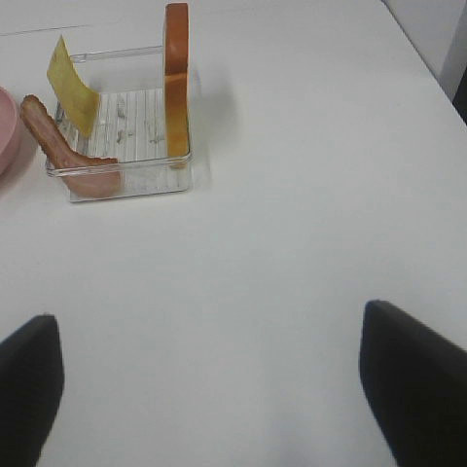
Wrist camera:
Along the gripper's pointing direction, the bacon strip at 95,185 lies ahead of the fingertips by 13 in.
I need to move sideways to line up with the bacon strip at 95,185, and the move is 4 in to the left.
